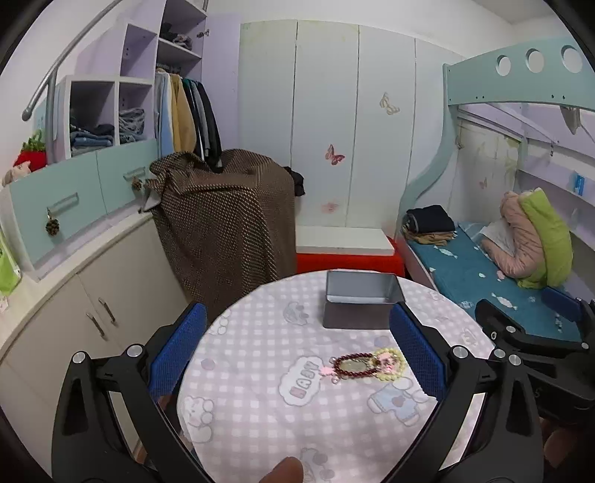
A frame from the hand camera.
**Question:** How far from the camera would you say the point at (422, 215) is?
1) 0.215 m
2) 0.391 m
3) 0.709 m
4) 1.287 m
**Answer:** 4)

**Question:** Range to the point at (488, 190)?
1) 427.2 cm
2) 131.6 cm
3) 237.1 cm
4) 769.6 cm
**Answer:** 2)

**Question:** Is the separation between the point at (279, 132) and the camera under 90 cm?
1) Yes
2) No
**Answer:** 2)

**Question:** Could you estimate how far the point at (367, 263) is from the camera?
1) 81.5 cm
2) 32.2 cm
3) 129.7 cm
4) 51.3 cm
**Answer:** 3)

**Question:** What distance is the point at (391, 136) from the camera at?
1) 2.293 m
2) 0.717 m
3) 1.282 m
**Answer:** 3)

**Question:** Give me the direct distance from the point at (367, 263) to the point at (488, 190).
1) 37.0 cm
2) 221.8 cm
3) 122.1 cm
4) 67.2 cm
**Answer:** 3)

